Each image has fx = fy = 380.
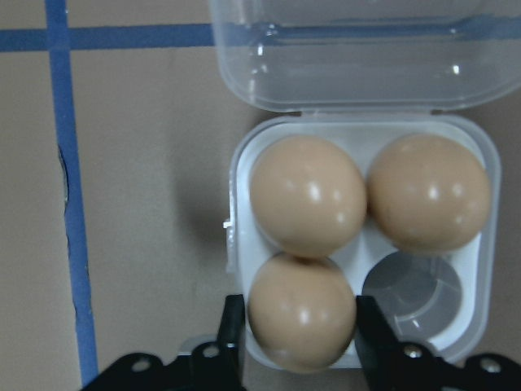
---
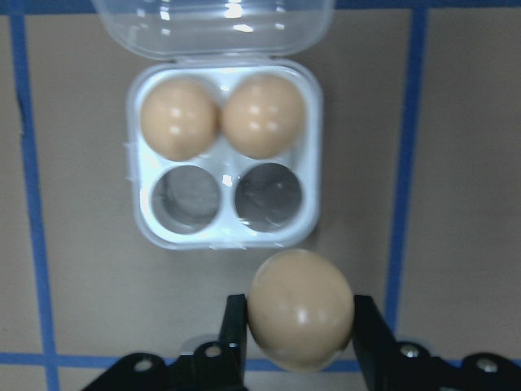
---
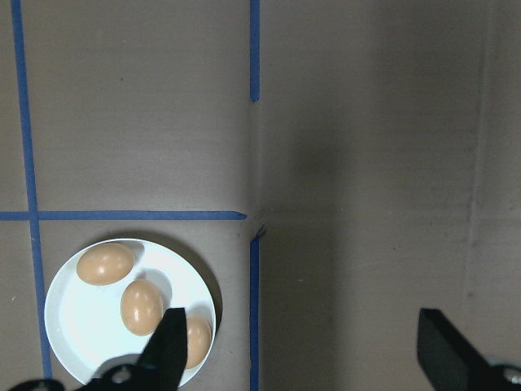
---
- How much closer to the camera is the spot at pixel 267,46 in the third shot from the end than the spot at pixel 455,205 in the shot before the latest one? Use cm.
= 7.0
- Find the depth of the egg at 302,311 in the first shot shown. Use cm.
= 12.7
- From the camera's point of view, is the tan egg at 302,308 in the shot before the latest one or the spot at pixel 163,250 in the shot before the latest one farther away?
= spot at pixel 163,250 in the shot before the latest one
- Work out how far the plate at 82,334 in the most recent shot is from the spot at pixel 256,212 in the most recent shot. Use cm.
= 23.6
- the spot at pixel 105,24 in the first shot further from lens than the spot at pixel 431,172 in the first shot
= yes
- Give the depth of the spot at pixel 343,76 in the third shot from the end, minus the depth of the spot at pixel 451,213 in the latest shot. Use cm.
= -23.3
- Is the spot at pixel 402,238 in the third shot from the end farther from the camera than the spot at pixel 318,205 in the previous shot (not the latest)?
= no
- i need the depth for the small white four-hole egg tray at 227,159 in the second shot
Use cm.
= 20.8
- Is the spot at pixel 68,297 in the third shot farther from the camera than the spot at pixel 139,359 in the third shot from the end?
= yes
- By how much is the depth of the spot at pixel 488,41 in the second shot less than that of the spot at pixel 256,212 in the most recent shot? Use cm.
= 18.0
